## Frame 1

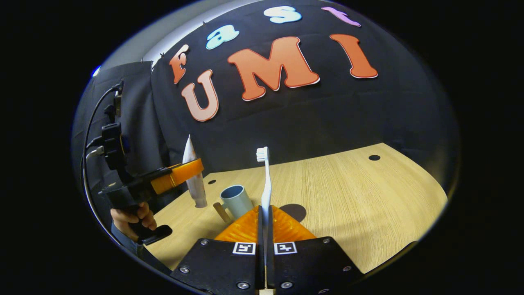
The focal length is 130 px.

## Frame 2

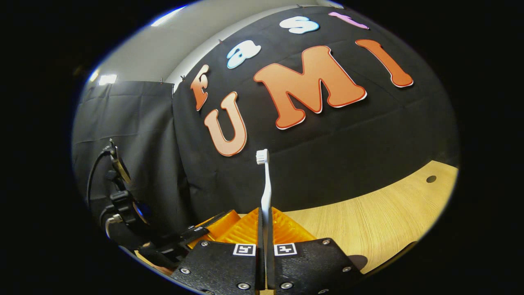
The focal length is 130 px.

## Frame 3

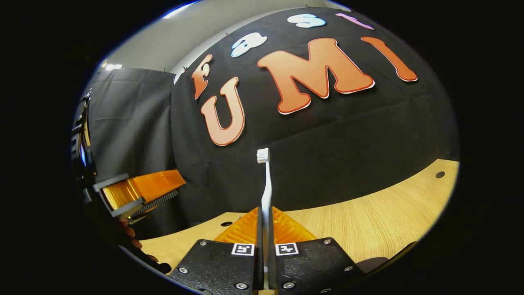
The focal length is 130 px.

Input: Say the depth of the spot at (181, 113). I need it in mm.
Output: 786
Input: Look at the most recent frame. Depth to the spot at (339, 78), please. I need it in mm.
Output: 318
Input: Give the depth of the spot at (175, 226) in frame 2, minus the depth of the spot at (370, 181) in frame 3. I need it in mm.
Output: 296
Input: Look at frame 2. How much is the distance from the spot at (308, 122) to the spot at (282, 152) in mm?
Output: 176
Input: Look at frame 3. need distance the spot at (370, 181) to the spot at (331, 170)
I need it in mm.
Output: 161
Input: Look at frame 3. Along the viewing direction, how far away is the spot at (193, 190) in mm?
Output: 737
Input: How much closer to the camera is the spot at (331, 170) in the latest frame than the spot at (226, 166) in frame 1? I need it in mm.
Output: 471
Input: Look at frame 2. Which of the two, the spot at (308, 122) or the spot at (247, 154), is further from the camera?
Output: spot at (247, 154)
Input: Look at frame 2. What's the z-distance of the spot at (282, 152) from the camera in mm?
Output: 532
